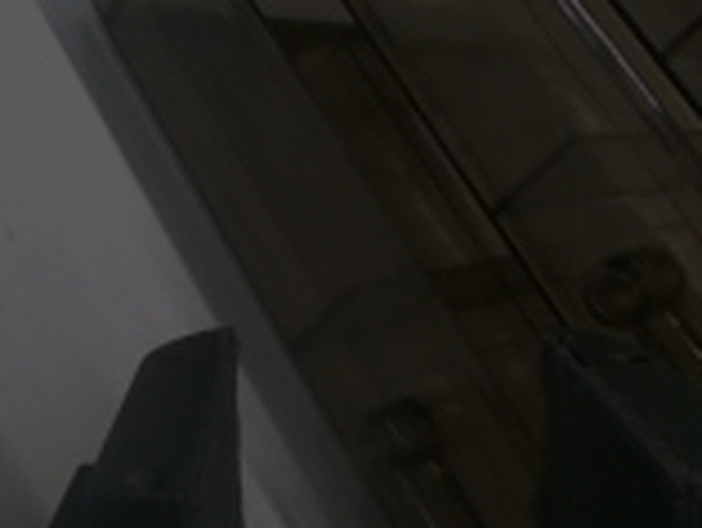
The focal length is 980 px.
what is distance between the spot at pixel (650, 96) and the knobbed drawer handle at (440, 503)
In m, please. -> 0.068 m
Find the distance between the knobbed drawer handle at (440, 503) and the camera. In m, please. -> 0.152 m
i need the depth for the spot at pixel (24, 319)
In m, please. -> 0.137 m
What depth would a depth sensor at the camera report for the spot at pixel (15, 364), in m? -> 0.132 m
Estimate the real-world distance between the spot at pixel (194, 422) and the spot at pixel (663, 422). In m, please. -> 0.040 m
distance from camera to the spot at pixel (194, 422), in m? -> 0.082 m
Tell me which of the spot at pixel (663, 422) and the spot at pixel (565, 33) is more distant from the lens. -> The spot at pixel (565, 33)
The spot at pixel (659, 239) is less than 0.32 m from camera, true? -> Yes
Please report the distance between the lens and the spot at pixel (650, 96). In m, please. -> 0.134 m
